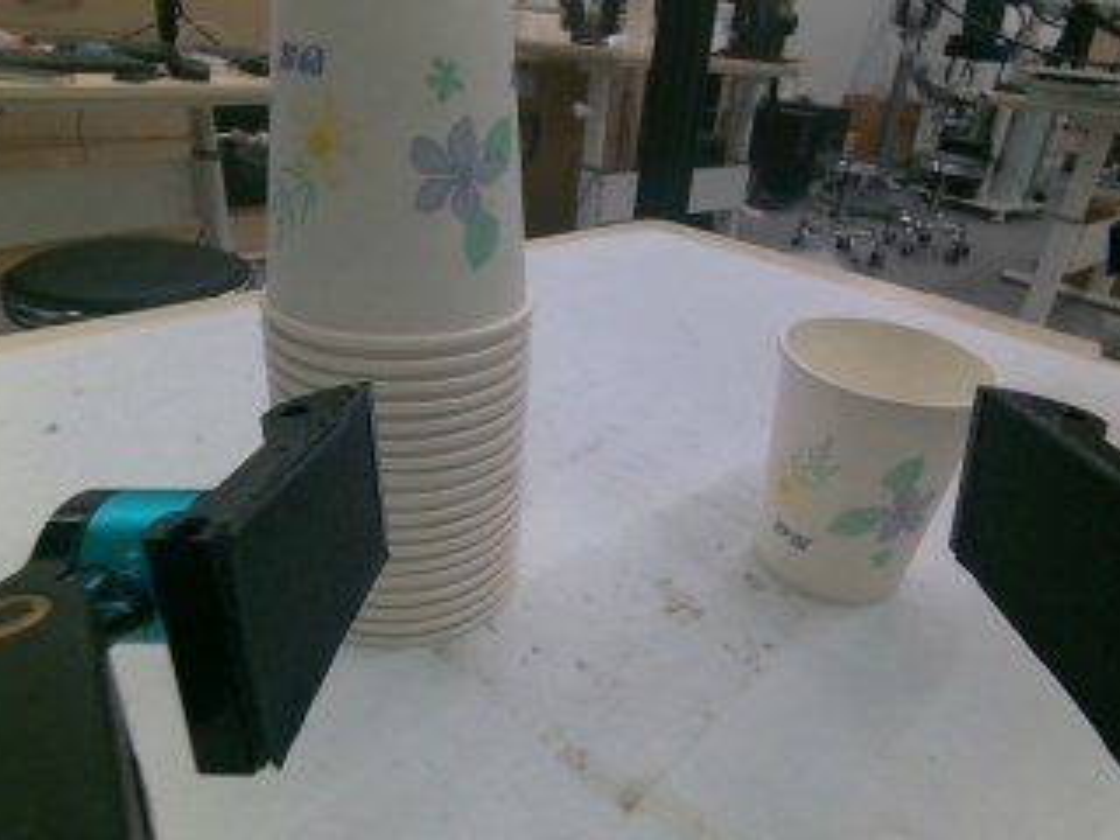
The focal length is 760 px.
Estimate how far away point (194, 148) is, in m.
1.735
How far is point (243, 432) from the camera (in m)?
0.319
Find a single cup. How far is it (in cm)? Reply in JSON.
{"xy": [866, 460], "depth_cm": 22.4}
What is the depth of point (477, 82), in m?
0.168
